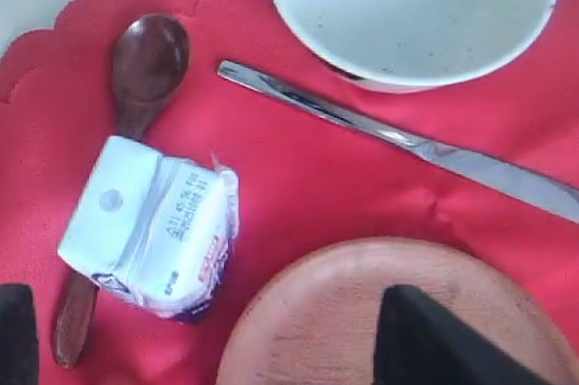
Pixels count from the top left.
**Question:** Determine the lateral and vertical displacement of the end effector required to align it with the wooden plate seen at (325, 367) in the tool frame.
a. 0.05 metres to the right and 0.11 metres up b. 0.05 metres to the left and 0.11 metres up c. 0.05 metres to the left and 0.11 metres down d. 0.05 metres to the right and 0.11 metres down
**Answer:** d. 0.05 metres to the right and 0.11 metres down

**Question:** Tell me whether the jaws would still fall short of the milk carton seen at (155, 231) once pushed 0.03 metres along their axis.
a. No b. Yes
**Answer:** b. Yes

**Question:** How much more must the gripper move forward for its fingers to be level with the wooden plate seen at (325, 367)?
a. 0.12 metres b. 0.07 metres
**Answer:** a. 0.12 metres

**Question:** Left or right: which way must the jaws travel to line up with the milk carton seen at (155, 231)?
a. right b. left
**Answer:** b. left

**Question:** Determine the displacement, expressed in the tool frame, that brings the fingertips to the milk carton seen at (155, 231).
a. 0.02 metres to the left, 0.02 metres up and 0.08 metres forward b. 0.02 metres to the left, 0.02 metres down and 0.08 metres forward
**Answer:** b. 0.02 metres to the left, 0.02 metres down and 0.08 metres forward

